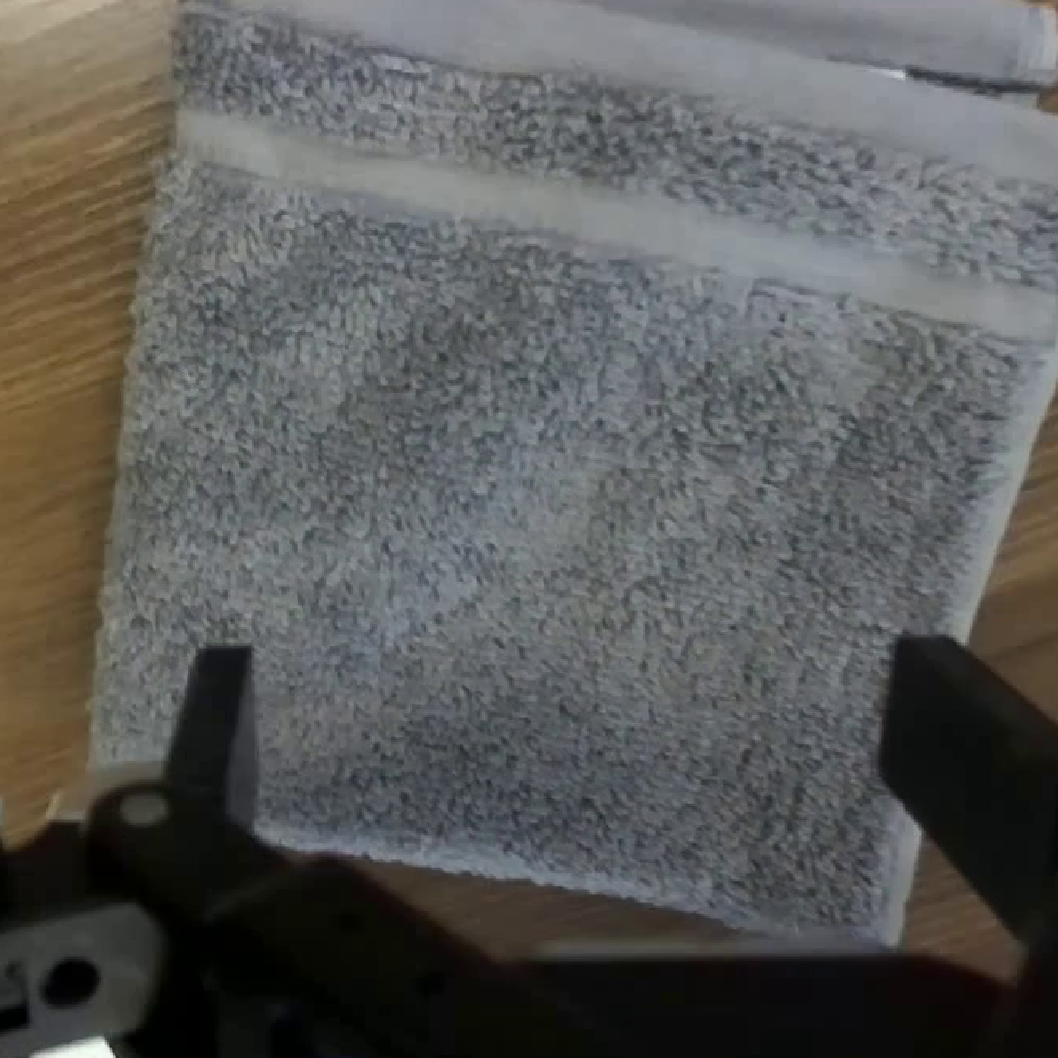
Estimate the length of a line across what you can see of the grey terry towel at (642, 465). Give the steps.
True span ≈ 16.5 cm
Edges: (132, 365), (998, 535)
Span in the image = √((998 - 132)² + (535 - 365)²) = 883 px
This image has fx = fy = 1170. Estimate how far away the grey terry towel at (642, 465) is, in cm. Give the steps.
Distance from the camera = focal length · true span / span in the image = 1170 · 16.5 / 883 = 21.9 cm
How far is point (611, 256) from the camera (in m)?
0.202
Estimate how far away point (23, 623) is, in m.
0.248
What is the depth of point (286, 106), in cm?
19.6
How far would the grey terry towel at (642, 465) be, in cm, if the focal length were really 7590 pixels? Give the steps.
Distance from the camera = focal length · true span / span in the image = 7590 · 16.5 / 883 = 141.8 cm
